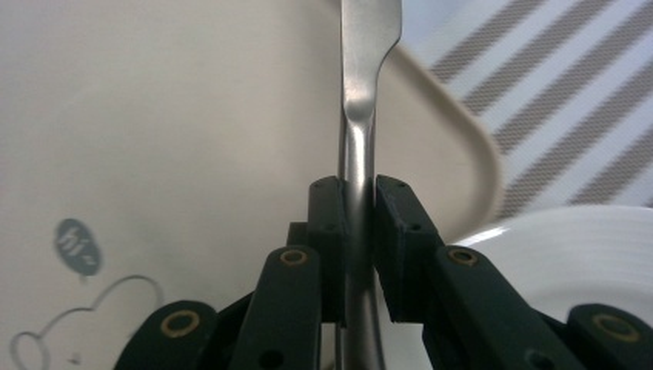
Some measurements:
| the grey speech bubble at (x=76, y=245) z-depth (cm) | 16 |
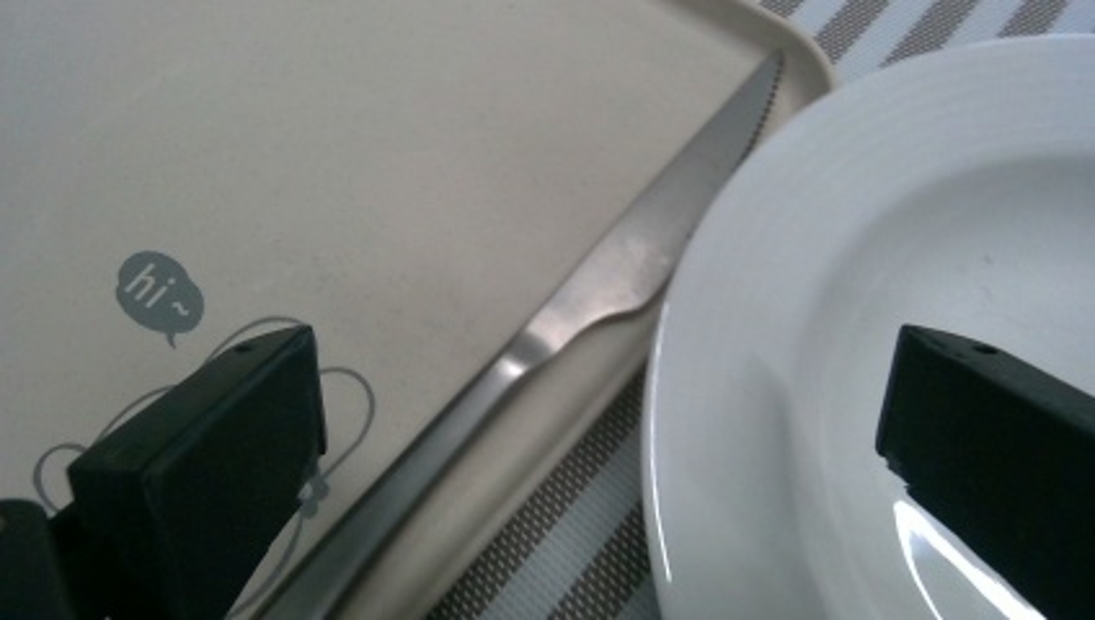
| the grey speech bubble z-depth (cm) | 15 |
